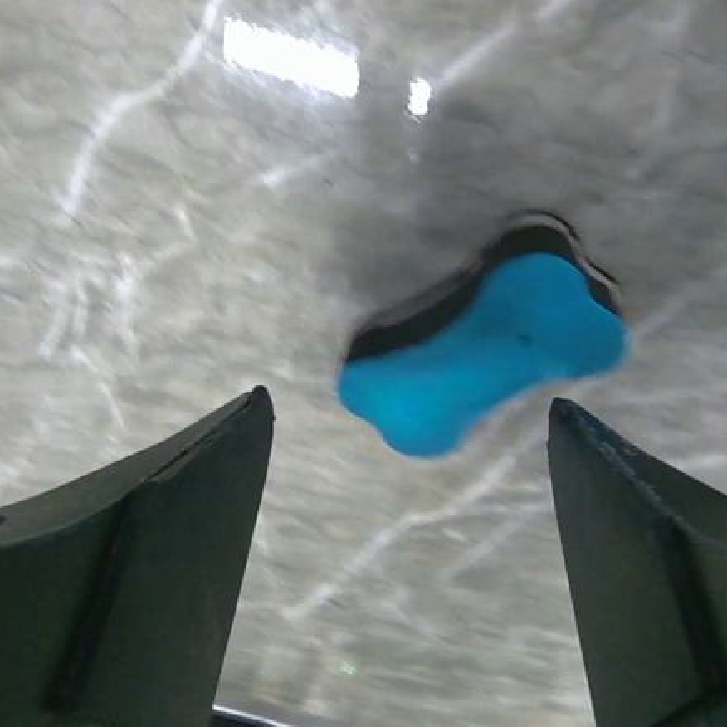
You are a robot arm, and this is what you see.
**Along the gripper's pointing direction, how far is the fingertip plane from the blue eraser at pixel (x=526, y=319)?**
1.3 centimeters

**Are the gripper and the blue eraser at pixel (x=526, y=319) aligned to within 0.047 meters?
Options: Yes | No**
Yes

